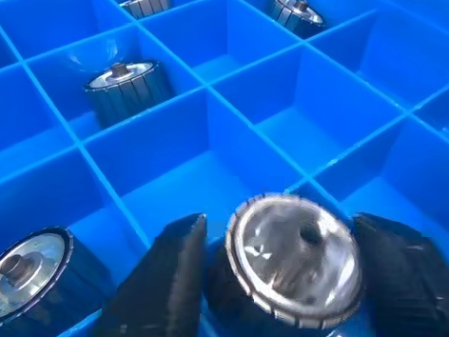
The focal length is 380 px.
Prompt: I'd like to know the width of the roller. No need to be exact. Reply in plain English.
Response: For the roller, the width is 4 centimetres.

